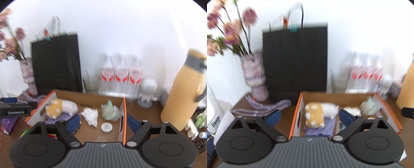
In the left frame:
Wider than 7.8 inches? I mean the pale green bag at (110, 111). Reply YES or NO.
NO

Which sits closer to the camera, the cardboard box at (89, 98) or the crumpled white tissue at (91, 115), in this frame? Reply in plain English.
The crumpled white tissue is closer.

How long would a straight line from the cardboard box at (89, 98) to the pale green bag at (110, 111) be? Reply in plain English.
The distance is about 4.6 inches.

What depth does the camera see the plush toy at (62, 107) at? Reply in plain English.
That's 14.1 inches.

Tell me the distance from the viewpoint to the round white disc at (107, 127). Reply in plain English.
Looks like 12.7 inches.

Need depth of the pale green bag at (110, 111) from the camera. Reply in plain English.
The depth is 13.2 inches.

